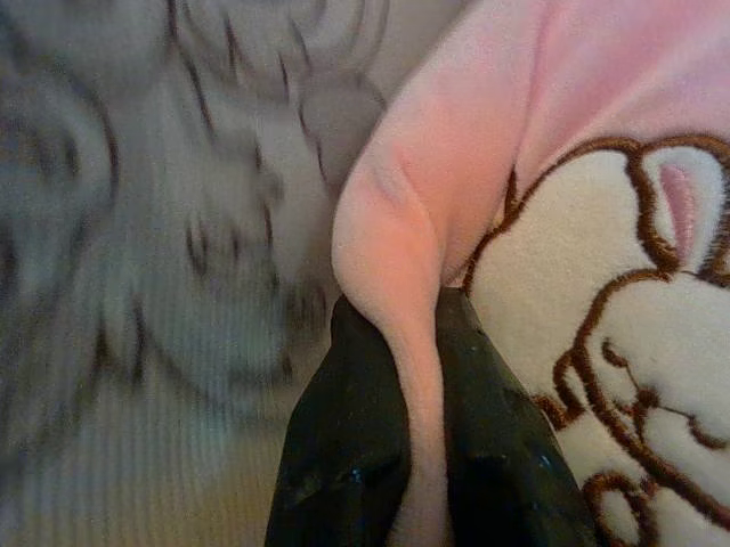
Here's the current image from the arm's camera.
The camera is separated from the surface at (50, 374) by 0.070m.
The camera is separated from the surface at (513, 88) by 0.097m.
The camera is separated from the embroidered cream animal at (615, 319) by 0.079m.
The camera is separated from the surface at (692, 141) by 0.084m.
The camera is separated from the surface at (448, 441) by 0.062m.
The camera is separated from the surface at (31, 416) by 0.067m.
